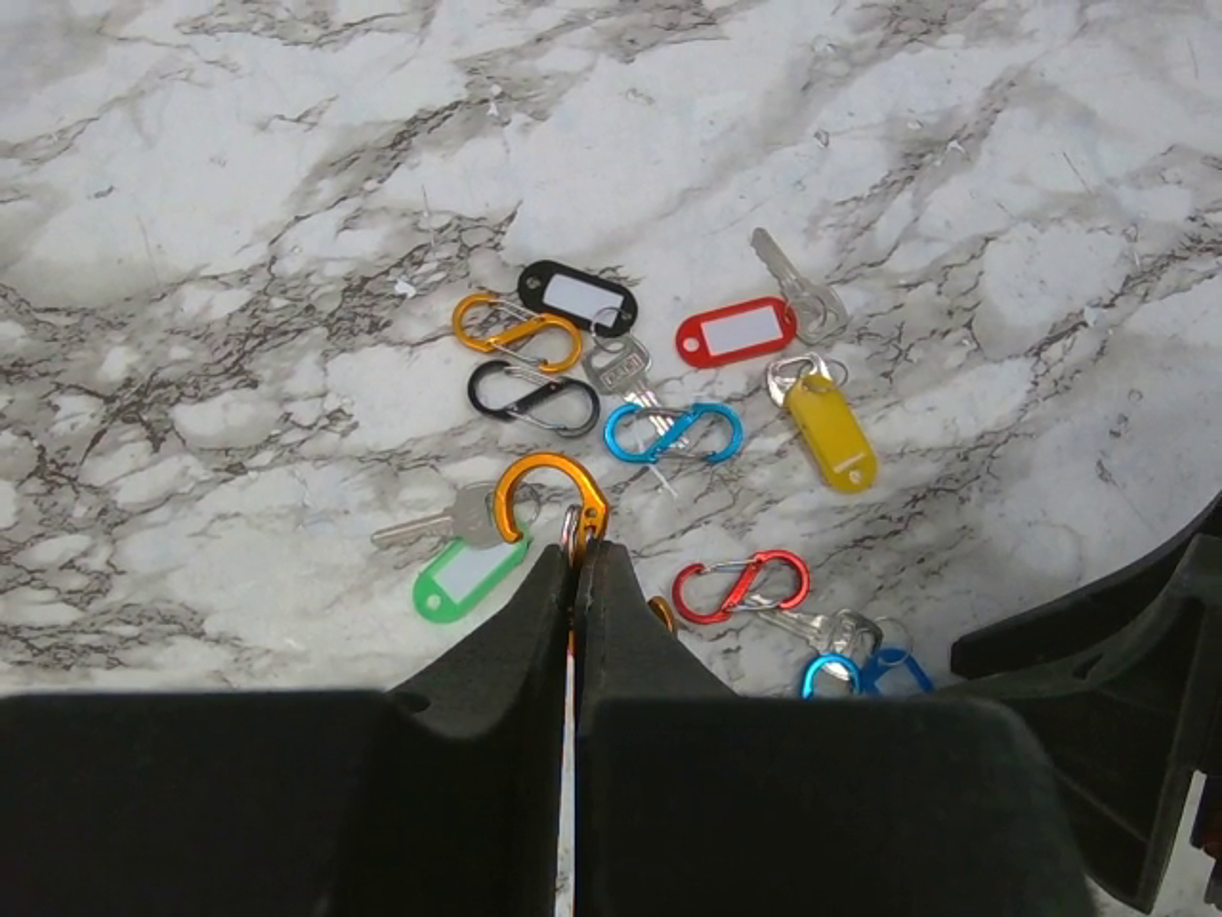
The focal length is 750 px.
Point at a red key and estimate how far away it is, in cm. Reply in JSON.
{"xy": [749, 329], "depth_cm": 29.4}
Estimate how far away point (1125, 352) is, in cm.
30.4
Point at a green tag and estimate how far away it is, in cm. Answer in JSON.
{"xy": [464, 574], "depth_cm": 27.2}
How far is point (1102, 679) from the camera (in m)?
0.178
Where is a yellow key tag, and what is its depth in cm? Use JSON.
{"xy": [825, 419], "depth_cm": 28.6}
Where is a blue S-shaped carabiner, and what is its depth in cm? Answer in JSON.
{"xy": [680, 419], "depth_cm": 28.2}
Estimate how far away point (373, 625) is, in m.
0.271
